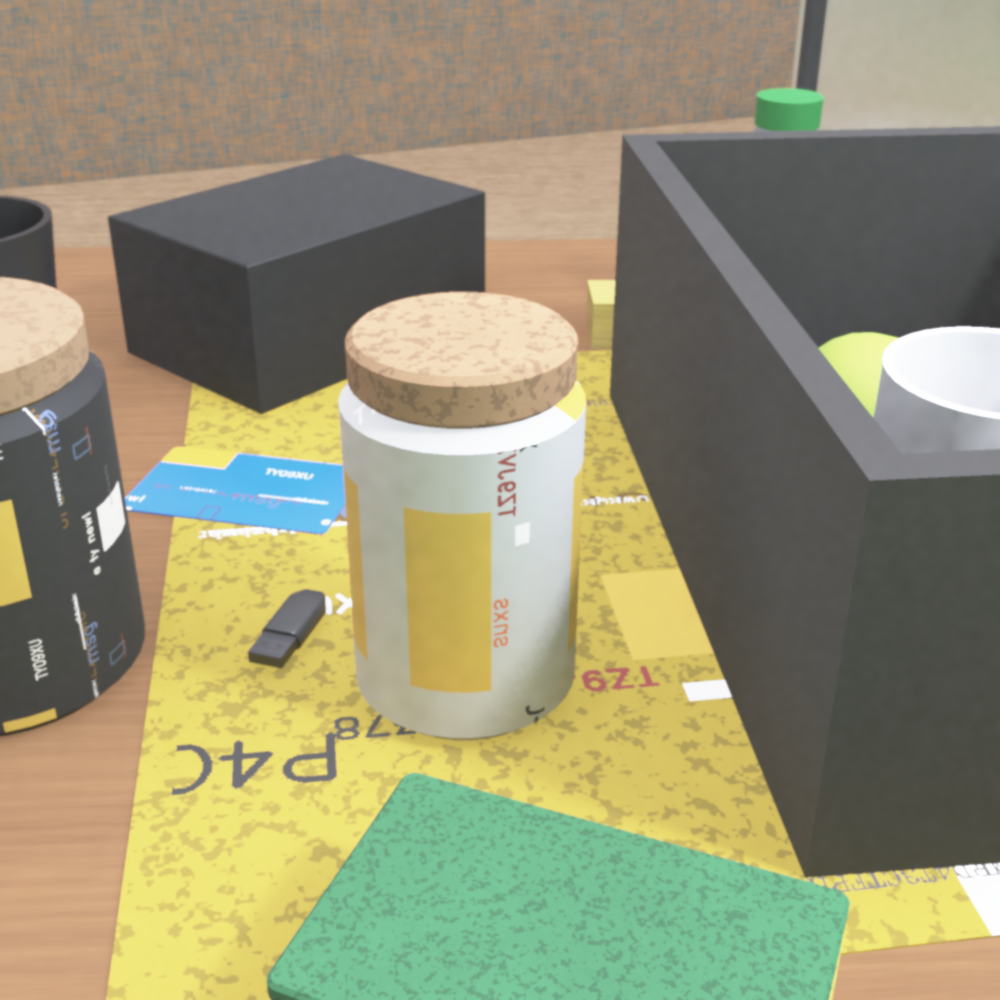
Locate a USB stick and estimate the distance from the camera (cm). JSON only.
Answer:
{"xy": [288, 628], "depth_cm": 43.3}

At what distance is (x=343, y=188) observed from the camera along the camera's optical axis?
652mm

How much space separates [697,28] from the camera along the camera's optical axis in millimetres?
4079

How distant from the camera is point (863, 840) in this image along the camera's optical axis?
0.343m

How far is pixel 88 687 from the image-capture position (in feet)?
1.315

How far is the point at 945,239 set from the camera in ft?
1.879

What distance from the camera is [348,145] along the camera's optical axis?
3.852m

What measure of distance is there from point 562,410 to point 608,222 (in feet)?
10.051

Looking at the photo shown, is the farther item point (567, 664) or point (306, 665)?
point (306, 665)

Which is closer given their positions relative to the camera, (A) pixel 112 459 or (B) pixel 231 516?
(A) pixel 112 459

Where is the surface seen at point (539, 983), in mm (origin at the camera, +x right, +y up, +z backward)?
(8, -101, -275)

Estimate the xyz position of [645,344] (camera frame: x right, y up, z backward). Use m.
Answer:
(0.058, 0.062, -0.520)

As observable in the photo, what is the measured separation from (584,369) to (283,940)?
14.28 inches

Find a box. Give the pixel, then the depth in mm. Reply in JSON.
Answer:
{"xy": [287, 271], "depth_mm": 571}

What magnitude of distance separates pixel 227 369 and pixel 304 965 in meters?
0.360

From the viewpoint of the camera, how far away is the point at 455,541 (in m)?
0.354

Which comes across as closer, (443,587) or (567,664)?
(443,587)

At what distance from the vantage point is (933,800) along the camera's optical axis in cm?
33.8

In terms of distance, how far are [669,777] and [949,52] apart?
1513 mm
